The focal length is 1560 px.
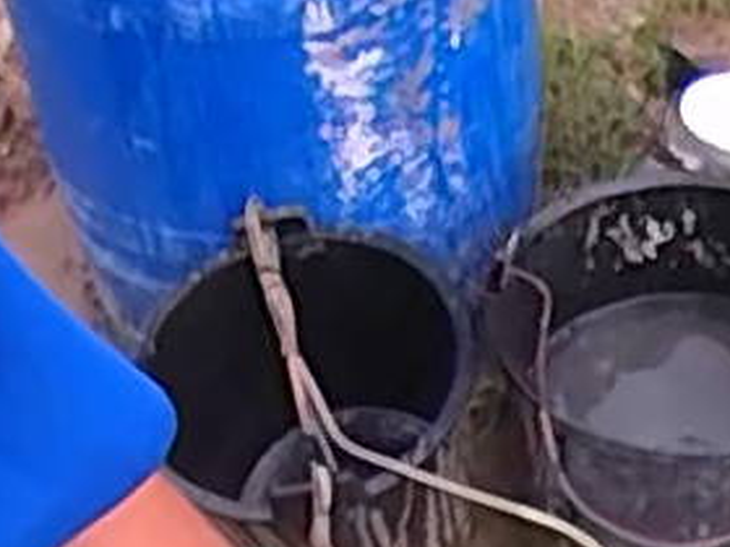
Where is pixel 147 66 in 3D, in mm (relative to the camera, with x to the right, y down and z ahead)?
(-202, -194, 1501)

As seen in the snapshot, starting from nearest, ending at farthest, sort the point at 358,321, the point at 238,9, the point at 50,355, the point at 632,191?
the point at 50,355
the point at 238,9
the point at 632,191
the point at 358,321

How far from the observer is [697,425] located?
1.650 m

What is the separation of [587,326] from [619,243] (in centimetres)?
10.5

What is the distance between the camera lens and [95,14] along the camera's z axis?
148.3 centimetres

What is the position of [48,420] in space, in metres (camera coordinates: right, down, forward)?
(-0.083, 0.039, 0.421)

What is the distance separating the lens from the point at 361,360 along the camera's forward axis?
1.837 m

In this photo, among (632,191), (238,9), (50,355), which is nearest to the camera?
(50,355)

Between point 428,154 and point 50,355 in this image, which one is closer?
point 50,355

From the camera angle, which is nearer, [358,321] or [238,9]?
[238,9]

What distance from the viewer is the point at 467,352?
158.4 centimetres

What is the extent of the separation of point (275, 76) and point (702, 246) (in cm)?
48.4

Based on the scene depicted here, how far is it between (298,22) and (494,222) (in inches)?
15.18

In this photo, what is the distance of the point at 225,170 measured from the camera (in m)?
1.580

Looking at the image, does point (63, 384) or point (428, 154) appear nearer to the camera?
point (63, 384)

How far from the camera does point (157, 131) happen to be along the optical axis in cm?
156.3

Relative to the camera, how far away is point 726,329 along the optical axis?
5.425 ft

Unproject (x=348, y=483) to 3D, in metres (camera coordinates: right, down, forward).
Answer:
(-0.015, 0.191, 1.426)

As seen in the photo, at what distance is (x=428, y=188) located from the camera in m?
1.642

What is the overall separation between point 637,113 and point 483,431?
56.4cm

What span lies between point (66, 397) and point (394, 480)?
1.027 metres

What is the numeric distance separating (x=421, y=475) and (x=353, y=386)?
425mm

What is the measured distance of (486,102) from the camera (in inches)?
64.27
